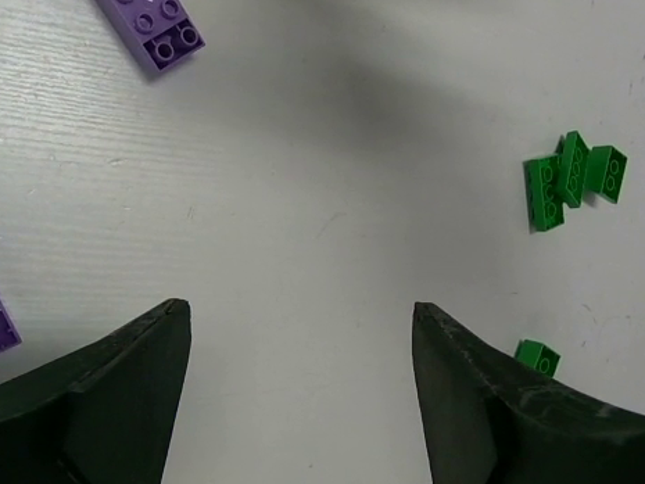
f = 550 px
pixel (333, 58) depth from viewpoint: 358mm
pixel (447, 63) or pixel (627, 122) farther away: Pixel (627, 122)
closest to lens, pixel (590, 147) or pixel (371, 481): Pixel (371, 481)
